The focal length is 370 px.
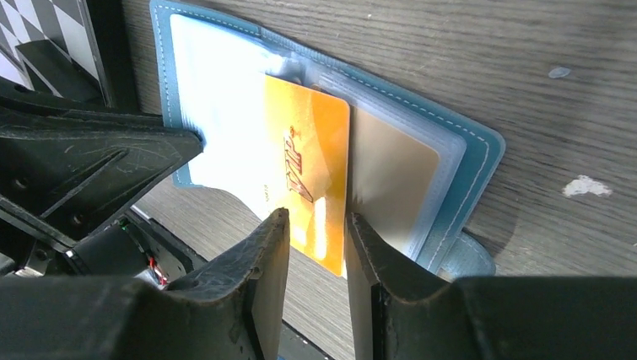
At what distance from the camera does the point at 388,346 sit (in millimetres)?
60

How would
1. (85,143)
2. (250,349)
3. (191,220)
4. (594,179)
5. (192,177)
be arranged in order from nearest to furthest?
(250,349) < (594,179) < (85,143) < (192,177) < (191,220)

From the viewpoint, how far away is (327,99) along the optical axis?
0.131m

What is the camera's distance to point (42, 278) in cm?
3.5

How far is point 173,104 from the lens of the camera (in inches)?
7.34

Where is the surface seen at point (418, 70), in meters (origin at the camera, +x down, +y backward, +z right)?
(-0.034, -0.112, 0.031)

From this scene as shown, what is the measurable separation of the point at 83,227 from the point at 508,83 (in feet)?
0.655

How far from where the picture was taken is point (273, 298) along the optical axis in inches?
3.92

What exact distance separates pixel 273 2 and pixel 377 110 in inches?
2.31

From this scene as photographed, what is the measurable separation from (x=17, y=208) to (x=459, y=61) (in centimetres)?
18.9

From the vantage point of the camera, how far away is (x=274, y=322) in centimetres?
10.4

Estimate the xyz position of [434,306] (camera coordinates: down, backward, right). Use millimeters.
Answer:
(15, -42, 13)

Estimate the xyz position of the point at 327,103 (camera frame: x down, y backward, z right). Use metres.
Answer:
(-0.028, -0.132, 0.003)

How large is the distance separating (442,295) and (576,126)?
7.8cm

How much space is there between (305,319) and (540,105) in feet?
0.688

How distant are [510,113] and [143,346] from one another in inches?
4.01

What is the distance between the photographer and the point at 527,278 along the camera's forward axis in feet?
0.114

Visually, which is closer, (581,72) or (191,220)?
(581,72)

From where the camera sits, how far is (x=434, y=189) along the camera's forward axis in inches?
4.86

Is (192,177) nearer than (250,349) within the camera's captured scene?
No

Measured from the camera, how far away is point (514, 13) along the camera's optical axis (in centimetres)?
8.9

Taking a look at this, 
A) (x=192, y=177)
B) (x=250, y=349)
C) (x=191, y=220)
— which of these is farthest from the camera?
(x=191, y=220)

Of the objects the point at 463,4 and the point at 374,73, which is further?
the point at 374,73
